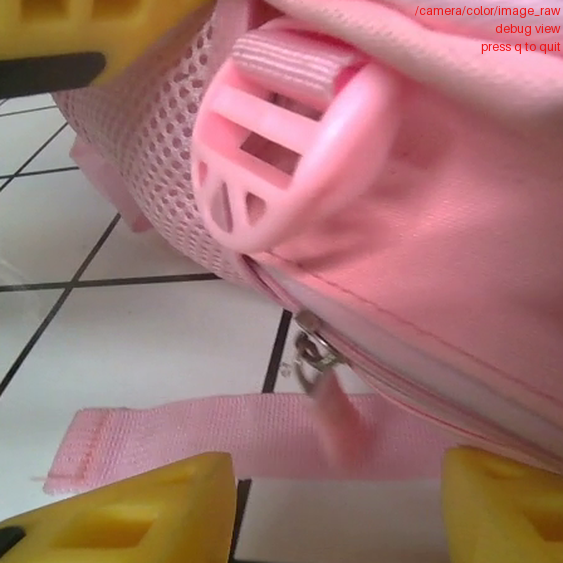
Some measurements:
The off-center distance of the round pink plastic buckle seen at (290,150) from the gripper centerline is 0.7 cm to the left.
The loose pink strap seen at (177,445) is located 6.6 cm from the end effector's fingertips.
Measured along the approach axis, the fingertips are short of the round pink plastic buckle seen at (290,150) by 0.6 cm.
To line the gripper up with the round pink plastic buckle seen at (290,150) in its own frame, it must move 5.9 cm up.
